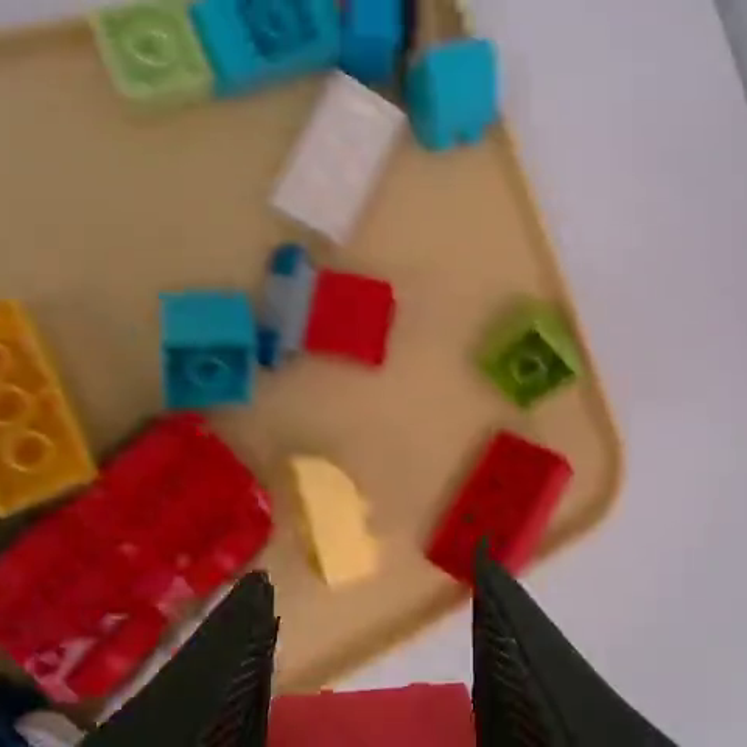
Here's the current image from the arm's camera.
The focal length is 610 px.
The gap from the gripper tips to the red block at x=371, y=719 is around 0.7 inches.
